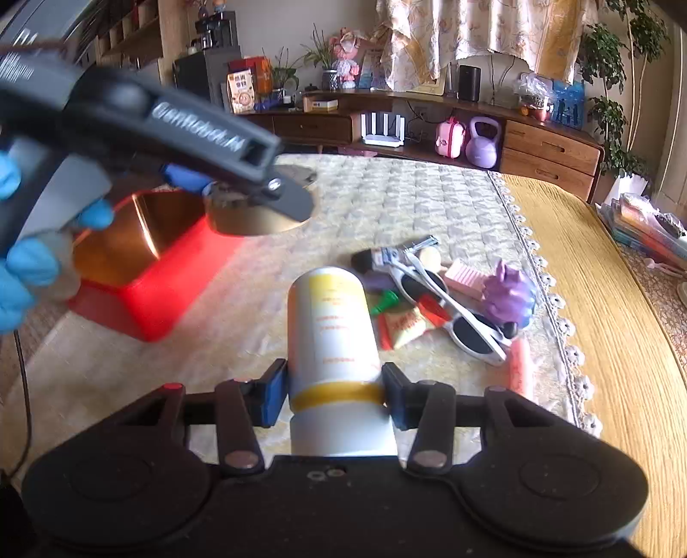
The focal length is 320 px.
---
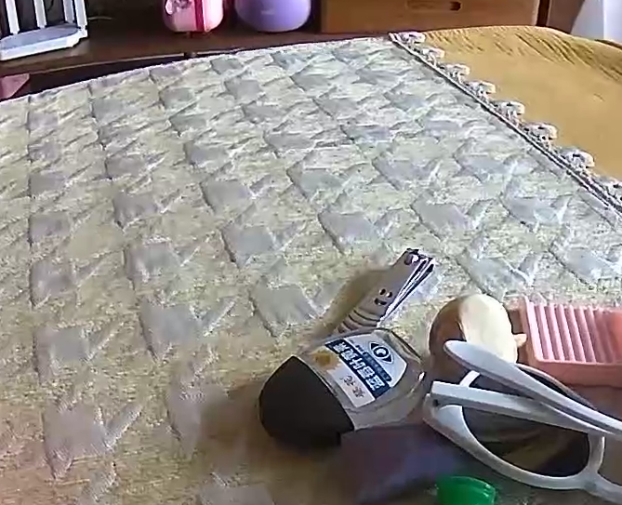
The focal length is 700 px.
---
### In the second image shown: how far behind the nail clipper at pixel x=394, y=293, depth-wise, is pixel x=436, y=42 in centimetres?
About 26.6 cm.

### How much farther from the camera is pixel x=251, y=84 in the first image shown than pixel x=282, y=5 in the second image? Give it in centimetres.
43.1 cm.

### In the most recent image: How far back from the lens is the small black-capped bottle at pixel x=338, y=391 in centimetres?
About 20.8 cm.

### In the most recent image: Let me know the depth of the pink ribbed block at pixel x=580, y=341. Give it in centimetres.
About 23.6 cm.

